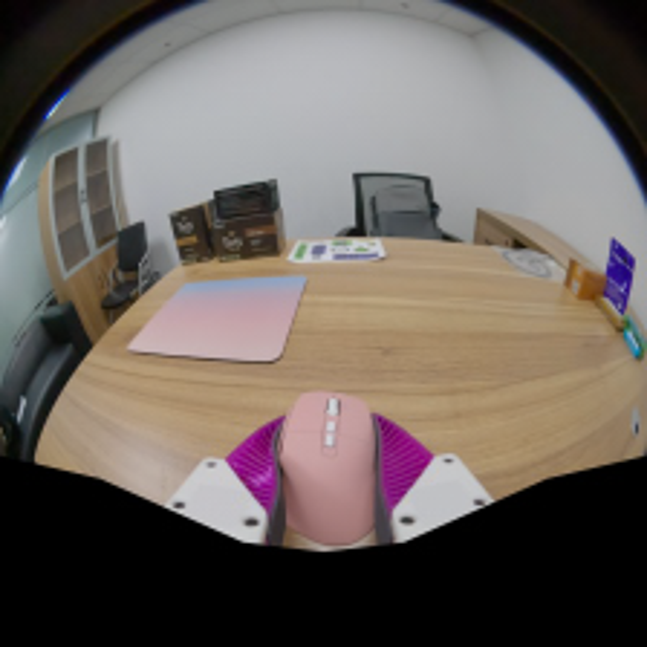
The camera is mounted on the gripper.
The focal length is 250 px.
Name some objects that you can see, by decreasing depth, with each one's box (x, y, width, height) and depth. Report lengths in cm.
black office chair: [101, 222, 58, 102]; 151.7 cm
black office chair: [338, 173, 121, 70]; 106.5 cm
wooden cabinet: [474, 208, 121, 61]; 100.3 cm
brown cardboard box: [170, 205, 44, 61]; 51.7 cm
brown cardboard box: [211, 208, 75, 55]; 50.9 cm
black box: [214, 179, 66, 41]; 47.4 cm
pink mouse pad: [127, 277, 179, 84]; 33.9 cm

